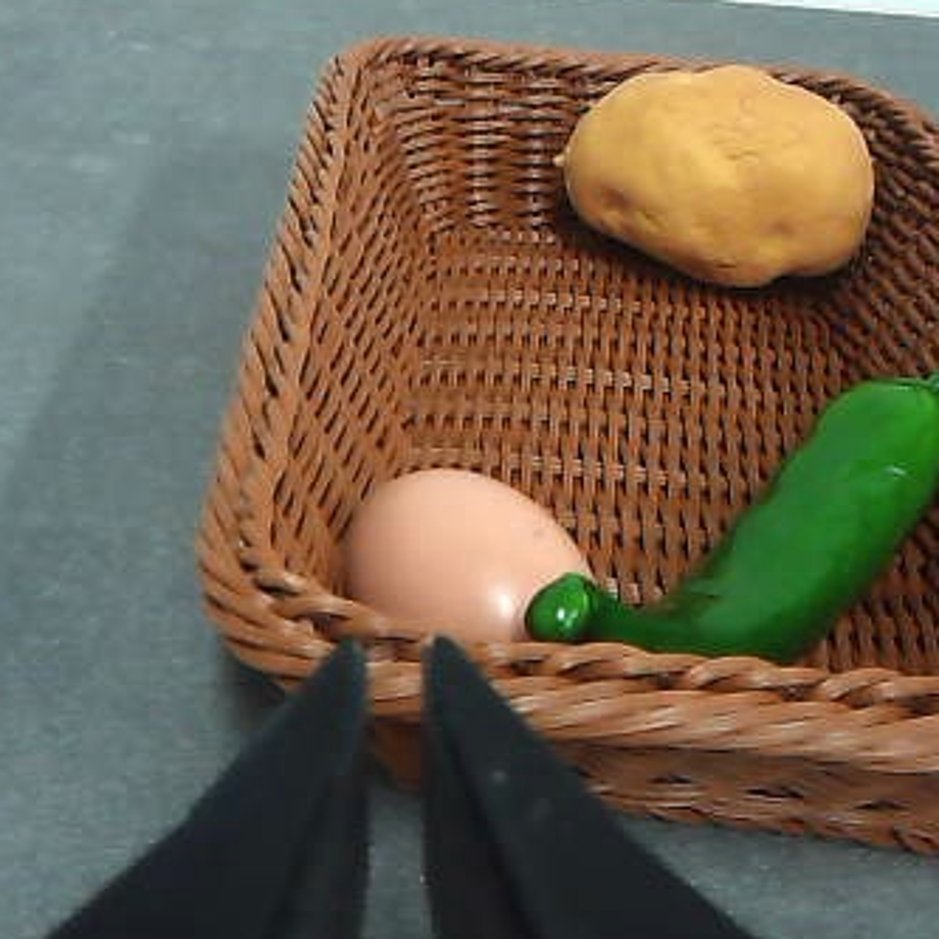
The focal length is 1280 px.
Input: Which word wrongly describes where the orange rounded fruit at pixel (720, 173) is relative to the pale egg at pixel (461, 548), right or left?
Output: left
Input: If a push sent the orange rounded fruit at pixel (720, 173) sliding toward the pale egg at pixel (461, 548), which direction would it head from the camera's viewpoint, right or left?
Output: left
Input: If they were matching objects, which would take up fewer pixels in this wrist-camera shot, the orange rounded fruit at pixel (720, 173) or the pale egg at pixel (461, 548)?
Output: the orange rounded fruit
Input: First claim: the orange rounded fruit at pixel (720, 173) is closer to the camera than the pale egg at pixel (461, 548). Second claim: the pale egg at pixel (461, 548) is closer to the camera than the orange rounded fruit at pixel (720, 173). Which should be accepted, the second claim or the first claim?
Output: the second claim
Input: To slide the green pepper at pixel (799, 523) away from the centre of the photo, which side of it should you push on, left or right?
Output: left
